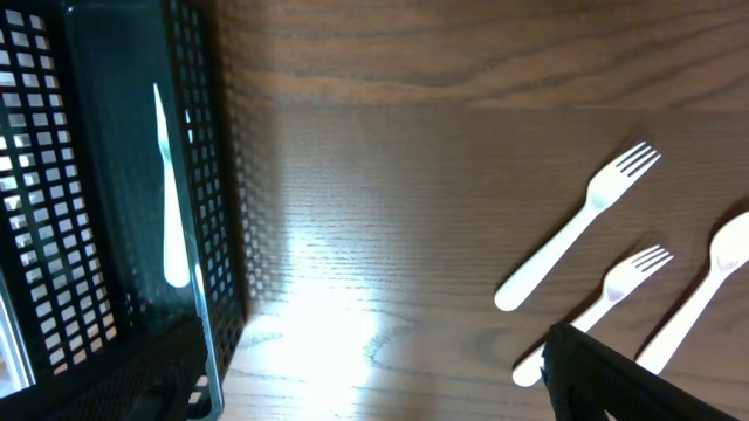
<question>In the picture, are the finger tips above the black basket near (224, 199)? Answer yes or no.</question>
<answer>No.</answer>
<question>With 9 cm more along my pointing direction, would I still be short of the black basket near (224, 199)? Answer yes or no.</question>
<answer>yes</answer>
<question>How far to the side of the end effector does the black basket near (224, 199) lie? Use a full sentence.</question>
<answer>The lateral move that lines the hand up with the black basket near (224, 199) is 11.1 cm to the left.</answer>
